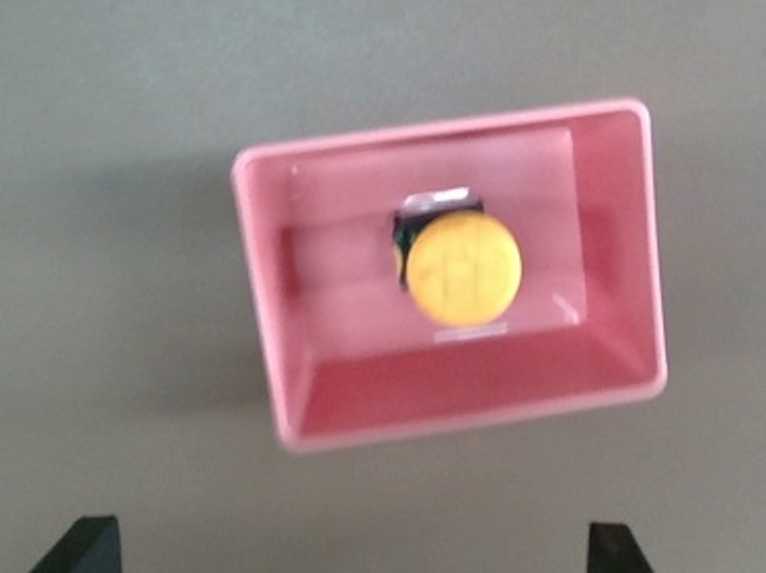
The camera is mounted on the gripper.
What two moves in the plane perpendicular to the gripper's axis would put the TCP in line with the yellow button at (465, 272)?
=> 1.1 in to the right / 1.6 in up.
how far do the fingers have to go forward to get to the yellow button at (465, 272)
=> Approximately 4.3 in.
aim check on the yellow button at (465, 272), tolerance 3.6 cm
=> No.
